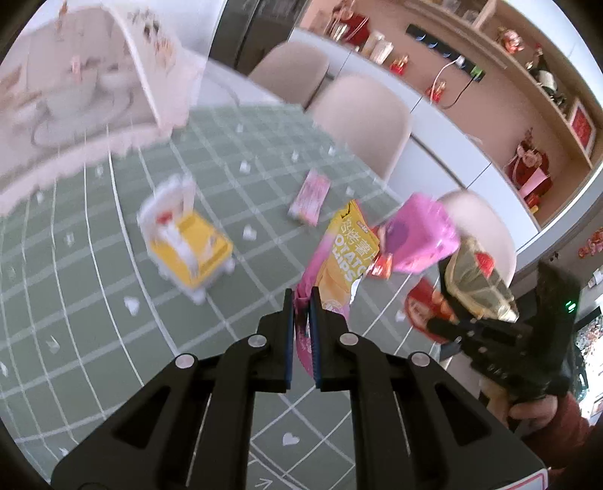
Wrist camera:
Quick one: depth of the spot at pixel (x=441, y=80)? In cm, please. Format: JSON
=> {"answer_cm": 82.3}
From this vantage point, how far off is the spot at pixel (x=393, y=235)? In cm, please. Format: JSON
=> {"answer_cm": 29.9}
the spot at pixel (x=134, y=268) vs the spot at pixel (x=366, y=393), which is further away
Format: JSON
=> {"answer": "spot at pixel (x=134, y=268)"}
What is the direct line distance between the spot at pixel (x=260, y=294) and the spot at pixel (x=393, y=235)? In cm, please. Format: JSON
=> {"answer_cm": 19.5}
